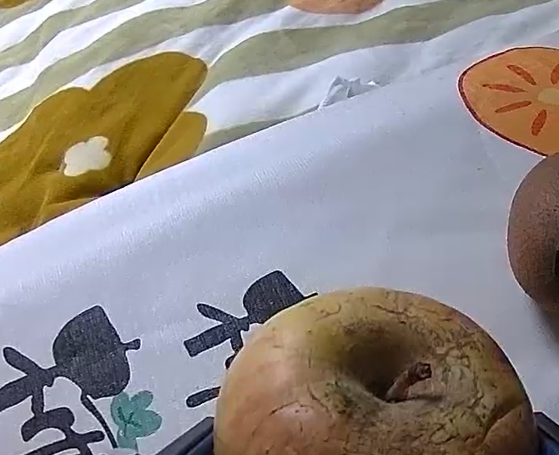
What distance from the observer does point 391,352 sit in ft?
0.41

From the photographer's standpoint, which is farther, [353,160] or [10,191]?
[10,191]

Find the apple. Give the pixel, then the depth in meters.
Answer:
[375, 443], 0.105 meters

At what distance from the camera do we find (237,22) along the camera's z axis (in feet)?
2.27

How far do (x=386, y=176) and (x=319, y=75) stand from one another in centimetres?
37.4

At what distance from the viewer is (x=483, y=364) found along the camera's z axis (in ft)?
0.39

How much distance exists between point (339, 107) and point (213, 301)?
0.374 feet

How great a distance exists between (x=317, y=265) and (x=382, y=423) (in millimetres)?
113

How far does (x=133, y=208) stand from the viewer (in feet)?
0.84

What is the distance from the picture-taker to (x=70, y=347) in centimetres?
21.3

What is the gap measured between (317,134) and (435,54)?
39.5 cm

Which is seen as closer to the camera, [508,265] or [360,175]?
[508,265]

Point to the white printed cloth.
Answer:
(385, 225)

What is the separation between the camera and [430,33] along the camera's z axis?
0.64 m

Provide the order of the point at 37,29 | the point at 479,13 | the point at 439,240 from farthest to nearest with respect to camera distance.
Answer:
the point at 37,29 → the point at 479,13 → the point at 439,240

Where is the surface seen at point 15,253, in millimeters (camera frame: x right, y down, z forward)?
(-114, 9, 251)

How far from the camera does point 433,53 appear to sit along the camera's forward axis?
2.009 feet

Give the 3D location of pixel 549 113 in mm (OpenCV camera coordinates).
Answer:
(118, -53, 255)

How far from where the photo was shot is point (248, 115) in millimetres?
554
